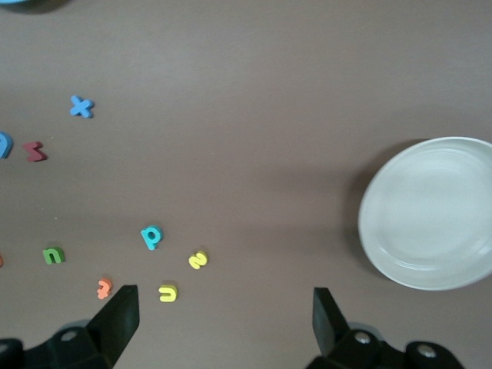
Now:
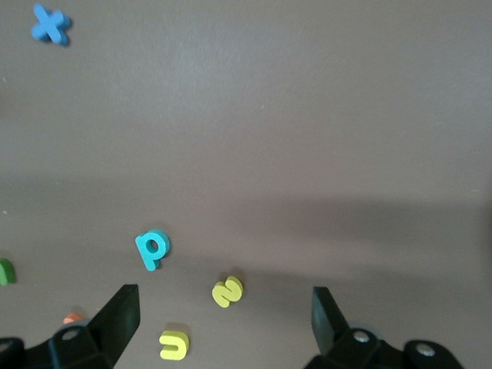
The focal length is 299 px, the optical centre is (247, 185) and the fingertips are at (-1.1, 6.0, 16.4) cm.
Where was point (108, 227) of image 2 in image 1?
[123, 225]
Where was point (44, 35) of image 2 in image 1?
[77, 113]
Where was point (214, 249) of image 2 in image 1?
[188, 235]
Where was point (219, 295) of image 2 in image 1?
[193, 262]
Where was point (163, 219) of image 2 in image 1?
[157, 219]
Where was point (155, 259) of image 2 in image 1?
[154, 243]
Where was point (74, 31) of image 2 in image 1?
[97, 109]
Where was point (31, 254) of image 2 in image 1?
[74, 243]
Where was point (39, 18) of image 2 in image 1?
[75, 104]
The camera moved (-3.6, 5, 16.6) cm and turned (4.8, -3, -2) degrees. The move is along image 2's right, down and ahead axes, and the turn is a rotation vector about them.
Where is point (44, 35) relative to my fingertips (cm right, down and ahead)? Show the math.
Same point in image 1: (77, 113)
Lens distortion: small
Corrected for the turn = (77, 113) rotated by (-4.8, 3, 2) degrees = (102, 135)
Parallax in y = 135 - 35 = 100 px
Pixels from centre = 135 - 185 = -50 px
Depth = (focal length × move down - pixels from centre × move ahead) / parallax = (299 × 5 - (-50) × 16.6) / 100 = (1495 - (-830)) / 100 = 2325 / 100 = 23.2 cm
Right of the camera ≈ -16.0 cm
Down from the camera ≈ -11.8 cm
From the fingertips = (right, down, depth) - fingertips = (-16.0, -11.8, 23.2) - (-1.1, 6.0, 16.4) = (-14.9, -17.8, 6.8) cm
Between the fingers? no
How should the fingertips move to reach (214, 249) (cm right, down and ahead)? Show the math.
Same point in image 1: (188, 235)
Lens distortion: small, but the shift is too small to rely on once the turn is undone
Estimated depth ≈ 24.8 cm
Right of the camera = (x - centre x) × depth / focal length = (214 - 247) × 24.8 / 299 = -2.7 cm
Down from the camera = (y - centre y) × depth / focal length = (249 - 185) × 24.8 / 299 = 5.3 cm
From the fingertips = (right, down, depth) - fingertips = (-2.7, 5.3, 24.8) - (-1.1, 6.0, 16.4) = (-1.6, -0.7, 8.4) cm
Between the fingers? no
